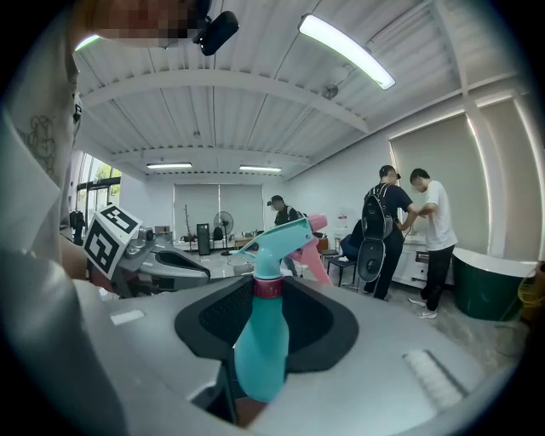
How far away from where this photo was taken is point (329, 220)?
124.17 inches

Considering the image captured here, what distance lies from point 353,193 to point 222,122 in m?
2.912

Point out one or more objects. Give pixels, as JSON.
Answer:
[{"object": "bottle", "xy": [261, 344]}]

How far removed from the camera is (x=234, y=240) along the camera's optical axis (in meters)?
4.512

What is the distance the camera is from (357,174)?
2368 mm

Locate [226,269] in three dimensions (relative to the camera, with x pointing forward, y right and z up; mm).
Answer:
(2748, -1054, -1248)

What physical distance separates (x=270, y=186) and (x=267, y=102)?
369.2cm

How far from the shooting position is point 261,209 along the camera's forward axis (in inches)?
201.75

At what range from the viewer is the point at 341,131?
7.116ft

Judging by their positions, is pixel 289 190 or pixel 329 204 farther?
pixel 289 190

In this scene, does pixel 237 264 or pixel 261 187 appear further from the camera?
pixel 261 187

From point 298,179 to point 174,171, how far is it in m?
4.423

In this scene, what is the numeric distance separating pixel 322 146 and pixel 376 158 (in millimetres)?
1322

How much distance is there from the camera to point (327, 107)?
4.668ft

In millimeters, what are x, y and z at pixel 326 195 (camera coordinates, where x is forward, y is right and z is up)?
(3247, 1457, 535)

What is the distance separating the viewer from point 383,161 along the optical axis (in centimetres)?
180.6

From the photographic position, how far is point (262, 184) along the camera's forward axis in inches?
200.66
